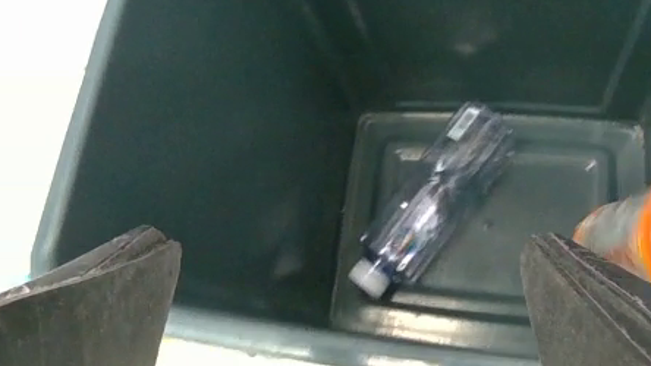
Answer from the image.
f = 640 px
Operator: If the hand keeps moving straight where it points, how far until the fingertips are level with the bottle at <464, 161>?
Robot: 0.270 m
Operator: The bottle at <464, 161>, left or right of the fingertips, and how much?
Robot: 0.095 m to the right
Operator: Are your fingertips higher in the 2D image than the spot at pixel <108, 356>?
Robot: yes
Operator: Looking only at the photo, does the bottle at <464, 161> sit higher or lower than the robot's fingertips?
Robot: higher
